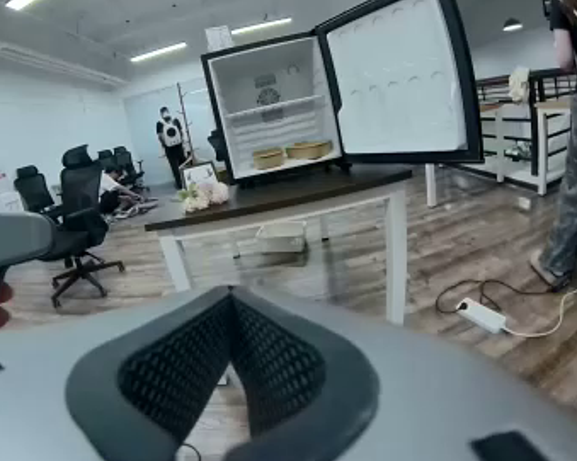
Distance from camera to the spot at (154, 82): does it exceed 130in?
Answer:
Yes
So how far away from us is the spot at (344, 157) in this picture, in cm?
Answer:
82.2cm
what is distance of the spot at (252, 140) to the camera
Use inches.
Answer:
40.1in
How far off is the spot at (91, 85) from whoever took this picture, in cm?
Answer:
389.3cm
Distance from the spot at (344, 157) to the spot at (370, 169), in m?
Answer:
0.095m
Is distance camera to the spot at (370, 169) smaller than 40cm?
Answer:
No
